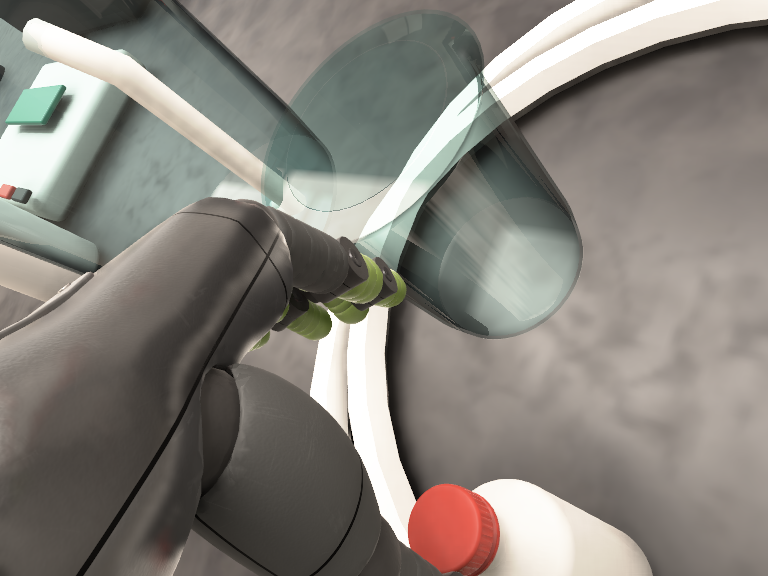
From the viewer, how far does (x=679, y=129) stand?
313mm

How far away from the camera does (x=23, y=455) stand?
0.07m

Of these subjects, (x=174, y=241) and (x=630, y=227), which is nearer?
(x=174, y=241)

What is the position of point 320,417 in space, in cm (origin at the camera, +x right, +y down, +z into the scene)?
(-1.1, 2.3, 10.6)

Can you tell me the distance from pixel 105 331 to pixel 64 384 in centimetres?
1.3

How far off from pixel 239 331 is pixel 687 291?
239 mm

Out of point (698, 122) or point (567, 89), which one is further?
point (567, 89)

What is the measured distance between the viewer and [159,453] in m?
0.08

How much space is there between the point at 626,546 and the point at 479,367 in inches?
4.78

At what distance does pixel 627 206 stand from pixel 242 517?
0.909 ft

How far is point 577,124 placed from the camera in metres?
0.35

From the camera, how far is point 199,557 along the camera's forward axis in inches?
15.48

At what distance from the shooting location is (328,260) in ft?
0.55

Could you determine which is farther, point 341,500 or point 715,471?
point 715,471

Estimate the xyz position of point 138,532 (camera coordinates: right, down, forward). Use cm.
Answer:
(-3.0, 3.0, 7.3)

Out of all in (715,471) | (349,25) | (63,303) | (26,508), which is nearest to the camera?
(26,508)

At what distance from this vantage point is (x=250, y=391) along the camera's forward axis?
98mm

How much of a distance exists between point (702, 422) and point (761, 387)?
0.03 metres

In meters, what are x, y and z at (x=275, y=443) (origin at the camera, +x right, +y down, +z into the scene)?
(-0.018, 0.025, 0.096)

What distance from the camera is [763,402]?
24.4cm

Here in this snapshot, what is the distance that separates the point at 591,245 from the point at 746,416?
111 mm

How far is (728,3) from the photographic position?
30.2 centimetres

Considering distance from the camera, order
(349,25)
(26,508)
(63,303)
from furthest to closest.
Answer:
(349,25)
(63,303)
(26,508)
